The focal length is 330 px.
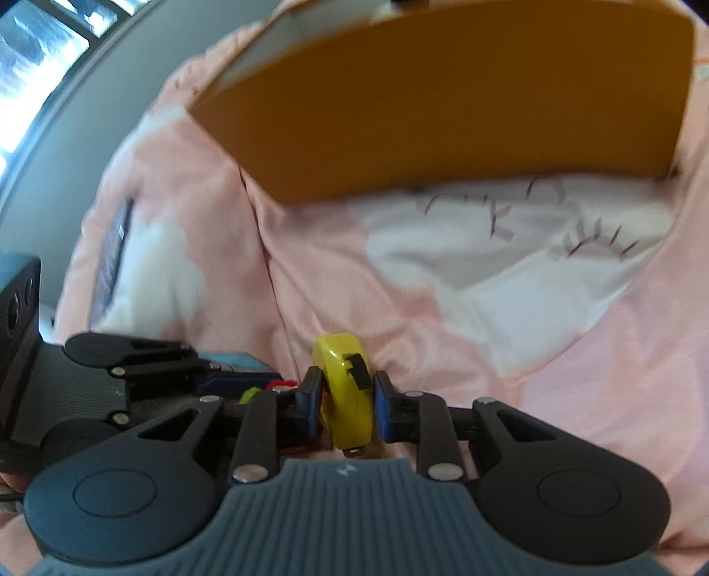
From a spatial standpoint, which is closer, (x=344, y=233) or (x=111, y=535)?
(x=111, y=535)

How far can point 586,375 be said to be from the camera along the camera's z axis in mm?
128

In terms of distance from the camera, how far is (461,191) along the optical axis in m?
0.191

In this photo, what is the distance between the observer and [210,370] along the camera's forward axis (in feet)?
0.602

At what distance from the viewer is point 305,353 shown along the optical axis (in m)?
0.219

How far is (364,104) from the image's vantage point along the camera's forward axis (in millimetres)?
152

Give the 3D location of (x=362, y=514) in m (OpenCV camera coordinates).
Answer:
(0.002, 0.034, 0.044)

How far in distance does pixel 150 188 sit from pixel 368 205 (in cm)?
22.4

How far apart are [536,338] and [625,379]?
2.21 inches

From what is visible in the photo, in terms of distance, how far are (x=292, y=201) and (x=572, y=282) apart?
0.201 meters

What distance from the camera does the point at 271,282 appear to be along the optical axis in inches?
9.84

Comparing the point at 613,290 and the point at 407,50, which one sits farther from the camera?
the point at 613,290

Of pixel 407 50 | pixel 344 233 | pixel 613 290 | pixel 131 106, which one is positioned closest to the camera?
pixel 407 50

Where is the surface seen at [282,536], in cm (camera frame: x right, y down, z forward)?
(-1.0, 3.5, 3.9)

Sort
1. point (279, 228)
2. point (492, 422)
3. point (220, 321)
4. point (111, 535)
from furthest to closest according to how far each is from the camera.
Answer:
1. point (279, 228)
2. point (220, 321)
3. point (492, 422)
4. point (111, 535)

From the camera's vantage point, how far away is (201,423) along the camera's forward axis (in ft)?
0.245

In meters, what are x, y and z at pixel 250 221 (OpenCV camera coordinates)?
(-0.082, -0.065, 0.262)

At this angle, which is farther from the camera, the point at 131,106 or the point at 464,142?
the point at 131,106

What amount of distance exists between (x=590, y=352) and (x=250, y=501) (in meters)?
0.162

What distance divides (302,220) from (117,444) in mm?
220

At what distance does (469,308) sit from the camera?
0.185m

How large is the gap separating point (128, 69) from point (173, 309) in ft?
4.700

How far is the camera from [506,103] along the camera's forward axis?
0.425ft
